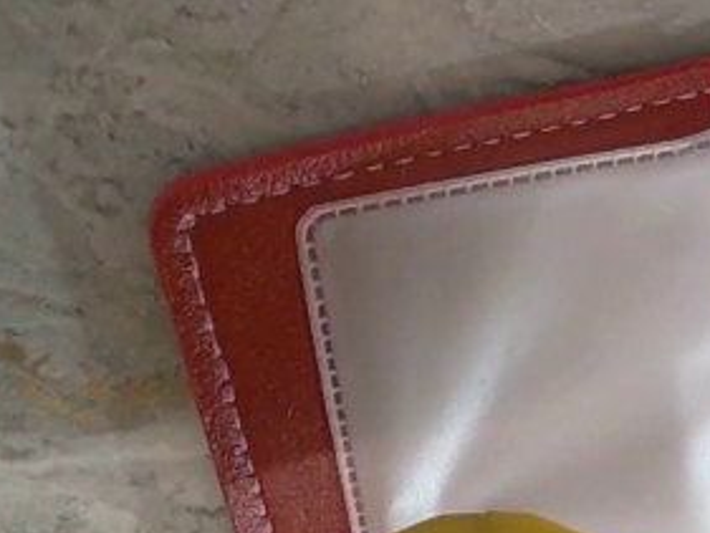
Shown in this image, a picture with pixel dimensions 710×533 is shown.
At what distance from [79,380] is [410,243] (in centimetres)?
3.6

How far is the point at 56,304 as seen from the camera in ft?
0.327

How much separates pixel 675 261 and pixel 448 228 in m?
0.027

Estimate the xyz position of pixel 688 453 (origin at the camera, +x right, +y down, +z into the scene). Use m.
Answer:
(0.040, 0.023, 0.118)

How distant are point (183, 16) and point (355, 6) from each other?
1.6cm

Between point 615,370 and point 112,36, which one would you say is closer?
point 112,36

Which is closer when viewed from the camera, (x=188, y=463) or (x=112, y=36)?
(x=112, y=36)

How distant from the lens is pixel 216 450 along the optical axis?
0.108 meters

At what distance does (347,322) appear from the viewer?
10.3 centimetres

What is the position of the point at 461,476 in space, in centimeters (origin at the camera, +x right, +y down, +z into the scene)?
(1.2, 2.4, 11.4)

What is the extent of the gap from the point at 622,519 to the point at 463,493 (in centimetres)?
2.2

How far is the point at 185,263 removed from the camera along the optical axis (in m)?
0.098

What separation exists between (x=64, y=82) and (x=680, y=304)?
0.068 metres

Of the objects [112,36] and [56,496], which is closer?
[112,36]

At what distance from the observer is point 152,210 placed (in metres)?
0.096

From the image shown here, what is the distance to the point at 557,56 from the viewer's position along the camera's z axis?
0.099 m

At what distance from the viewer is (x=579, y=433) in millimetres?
114

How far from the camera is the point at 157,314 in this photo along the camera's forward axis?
0.336 feet

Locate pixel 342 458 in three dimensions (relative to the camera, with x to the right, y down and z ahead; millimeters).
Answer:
(-1, 21, 111)

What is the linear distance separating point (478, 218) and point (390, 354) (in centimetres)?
1.7

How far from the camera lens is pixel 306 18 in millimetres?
92
